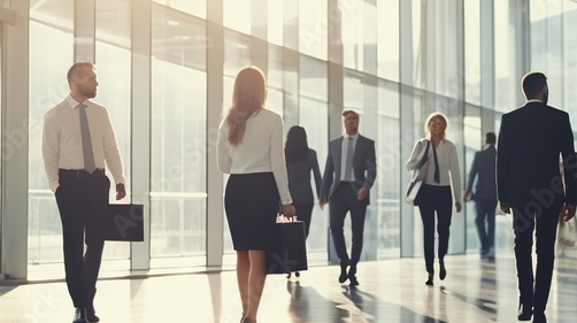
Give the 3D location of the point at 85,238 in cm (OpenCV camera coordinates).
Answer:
(-128, 48, 715)

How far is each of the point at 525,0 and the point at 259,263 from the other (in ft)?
75.7

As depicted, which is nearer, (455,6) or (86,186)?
(86,186)

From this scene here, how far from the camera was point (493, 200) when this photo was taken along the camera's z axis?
17338 mm

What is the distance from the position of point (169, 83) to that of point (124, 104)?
1.07 meters

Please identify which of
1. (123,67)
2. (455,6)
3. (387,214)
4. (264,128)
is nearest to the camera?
(264,128)

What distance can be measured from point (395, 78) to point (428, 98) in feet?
5.73

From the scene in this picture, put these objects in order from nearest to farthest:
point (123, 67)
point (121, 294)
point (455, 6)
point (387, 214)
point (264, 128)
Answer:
point (264, 128) → point (121, 294) → point (123, 67) → point (387, 214) → point (455, 6)

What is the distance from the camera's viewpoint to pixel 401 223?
20.2m

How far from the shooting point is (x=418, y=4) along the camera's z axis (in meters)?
21.4

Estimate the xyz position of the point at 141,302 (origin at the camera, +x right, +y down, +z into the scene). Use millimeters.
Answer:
(-1087, 1047, 8450)

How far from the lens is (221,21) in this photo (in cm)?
1401

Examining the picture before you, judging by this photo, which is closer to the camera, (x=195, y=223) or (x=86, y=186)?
(x=86, y=186)

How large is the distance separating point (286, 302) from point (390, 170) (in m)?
11.7

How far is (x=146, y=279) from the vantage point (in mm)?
11555

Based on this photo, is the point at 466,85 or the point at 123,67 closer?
the point at 123,67

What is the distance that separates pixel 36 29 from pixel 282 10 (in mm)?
4889

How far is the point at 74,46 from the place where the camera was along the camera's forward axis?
11.3 meters

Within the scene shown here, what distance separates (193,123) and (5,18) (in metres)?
3.64

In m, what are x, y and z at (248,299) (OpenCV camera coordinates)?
(-0.21, 0.73, 6.02)

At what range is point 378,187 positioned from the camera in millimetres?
19612

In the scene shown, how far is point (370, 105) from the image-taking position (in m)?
19.0

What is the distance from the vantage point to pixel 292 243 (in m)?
6.92
